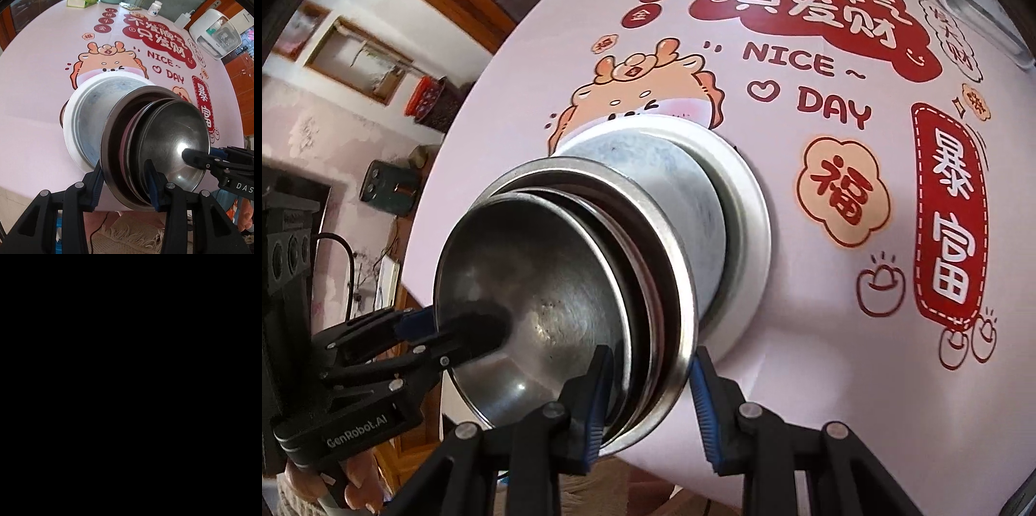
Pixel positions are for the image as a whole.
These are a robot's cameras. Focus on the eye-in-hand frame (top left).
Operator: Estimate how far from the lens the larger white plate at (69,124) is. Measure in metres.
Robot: 0.18 metres
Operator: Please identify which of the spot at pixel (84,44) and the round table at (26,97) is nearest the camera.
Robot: The round table at (26,97)
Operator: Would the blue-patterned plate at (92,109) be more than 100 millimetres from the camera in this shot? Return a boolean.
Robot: True
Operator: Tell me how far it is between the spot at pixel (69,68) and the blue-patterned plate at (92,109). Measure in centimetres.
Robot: 12 centimetres
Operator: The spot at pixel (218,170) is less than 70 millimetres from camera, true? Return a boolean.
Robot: False
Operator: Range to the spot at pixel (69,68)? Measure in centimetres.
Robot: 22 centimetres
